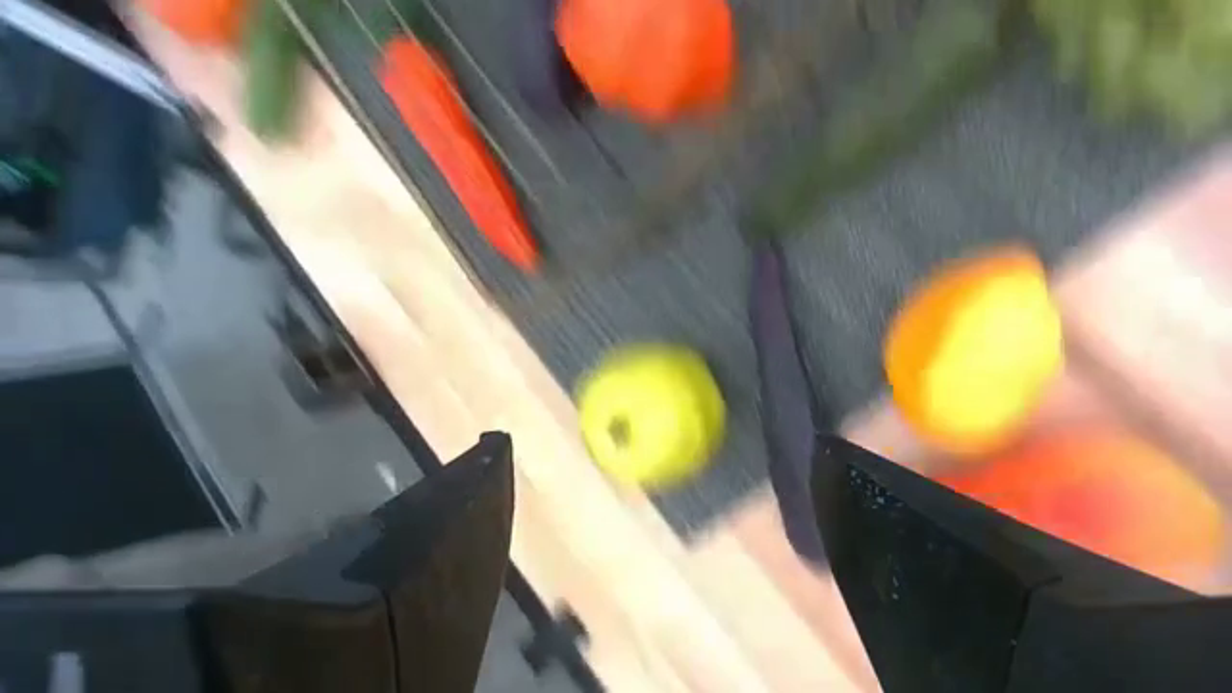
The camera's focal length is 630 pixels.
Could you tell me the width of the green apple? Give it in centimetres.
around 7.0 centimeters
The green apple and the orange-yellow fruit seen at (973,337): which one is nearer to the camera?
the orange-yellow fruit
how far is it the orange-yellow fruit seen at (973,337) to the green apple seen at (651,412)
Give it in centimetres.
around 13.4 centimeters
